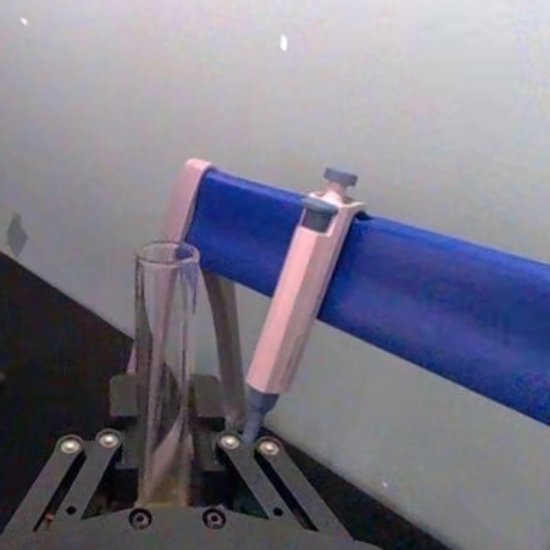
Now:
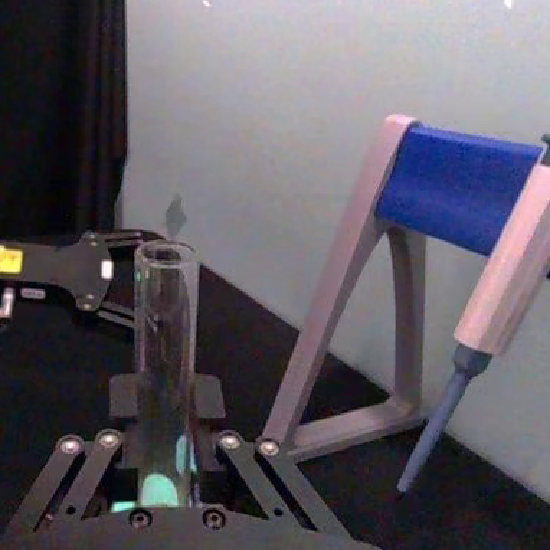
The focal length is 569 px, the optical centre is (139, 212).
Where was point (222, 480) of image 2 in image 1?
on the gripper
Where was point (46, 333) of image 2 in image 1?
out of view
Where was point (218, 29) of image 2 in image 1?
[38, 49]
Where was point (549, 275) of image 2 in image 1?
[318, 317]
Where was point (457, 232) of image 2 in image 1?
[248, 276]
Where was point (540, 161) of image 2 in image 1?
[301, 223]
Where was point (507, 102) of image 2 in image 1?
[292, 137]
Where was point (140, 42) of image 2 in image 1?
out of view
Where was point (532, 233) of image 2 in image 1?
[298, 288]
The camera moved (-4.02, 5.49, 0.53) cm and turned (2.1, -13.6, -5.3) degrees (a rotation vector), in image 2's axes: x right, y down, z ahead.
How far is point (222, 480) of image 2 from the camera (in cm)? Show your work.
In image 1: it moves with the camera, so can't triangulate
Depth by eye ≈ 13.3 cm
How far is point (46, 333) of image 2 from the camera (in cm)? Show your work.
In image 1: out of view, so can't triangulate
Depth by eye ≈ 61.8 cm
